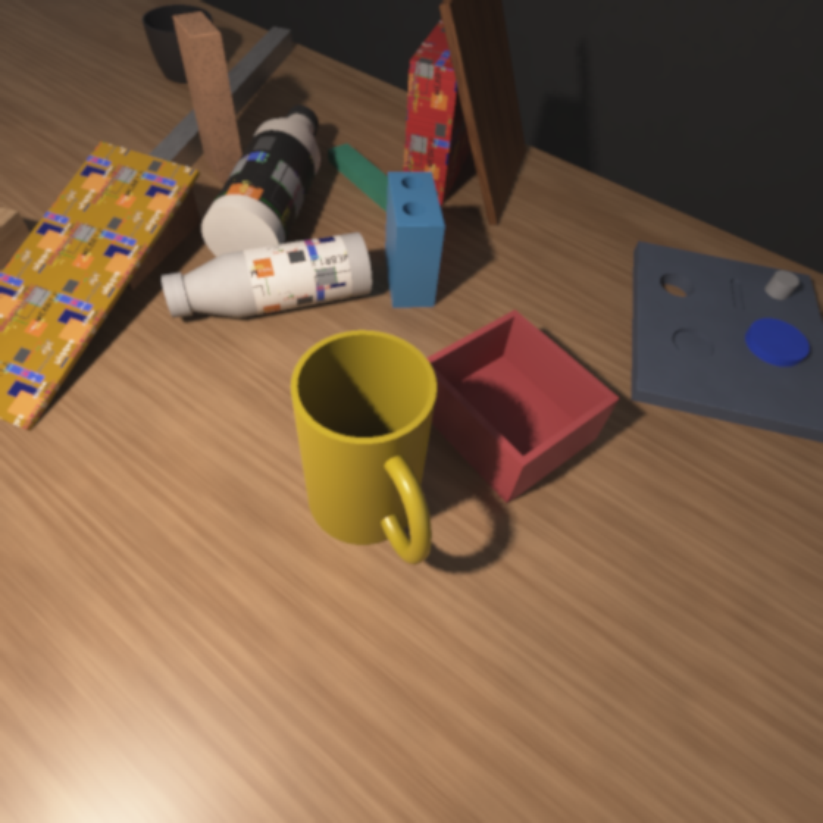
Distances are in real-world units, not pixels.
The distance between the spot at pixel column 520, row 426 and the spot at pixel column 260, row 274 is 208 mm.
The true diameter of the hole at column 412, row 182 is 16 mm.
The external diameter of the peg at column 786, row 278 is 19 mm.
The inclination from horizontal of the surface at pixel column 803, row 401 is 0°.
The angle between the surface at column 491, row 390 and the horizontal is 0°.
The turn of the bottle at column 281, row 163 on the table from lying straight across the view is 81°.
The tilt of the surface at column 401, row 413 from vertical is 0°.
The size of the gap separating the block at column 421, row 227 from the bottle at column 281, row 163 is 74 mm.
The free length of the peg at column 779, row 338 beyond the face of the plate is 7 mm.
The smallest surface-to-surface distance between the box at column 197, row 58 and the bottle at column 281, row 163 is 12 mm.
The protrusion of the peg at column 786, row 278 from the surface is 14 mm.
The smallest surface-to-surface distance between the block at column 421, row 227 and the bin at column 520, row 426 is 67 mm.
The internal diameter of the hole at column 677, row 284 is 28 mm.
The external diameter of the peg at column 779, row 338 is 43 mm.
